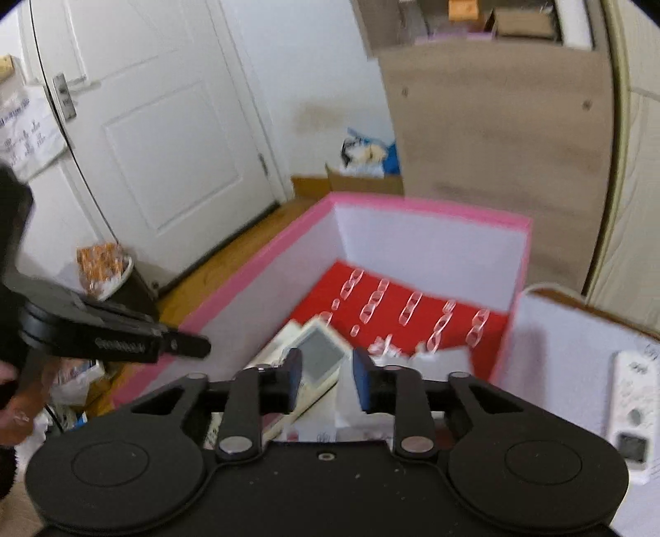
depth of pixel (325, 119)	1122mm
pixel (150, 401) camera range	72mm
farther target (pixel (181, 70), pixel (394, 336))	pixel (181, 70)
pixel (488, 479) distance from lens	43mm
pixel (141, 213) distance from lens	1018mm
